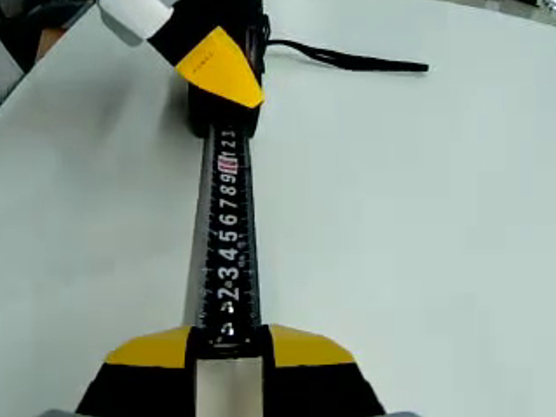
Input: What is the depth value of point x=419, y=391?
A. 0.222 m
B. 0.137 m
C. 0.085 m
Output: B
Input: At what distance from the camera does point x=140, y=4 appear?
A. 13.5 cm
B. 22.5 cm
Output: A
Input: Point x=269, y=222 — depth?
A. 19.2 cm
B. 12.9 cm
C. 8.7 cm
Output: A
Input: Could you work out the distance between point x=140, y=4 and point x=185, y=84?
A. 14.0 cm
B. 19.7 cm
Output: A
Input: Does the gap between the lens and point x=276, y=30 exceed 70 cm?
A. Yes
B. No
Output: B
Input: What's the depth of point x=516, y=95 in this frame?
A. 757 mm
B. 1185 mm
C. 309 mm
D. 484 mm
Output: C
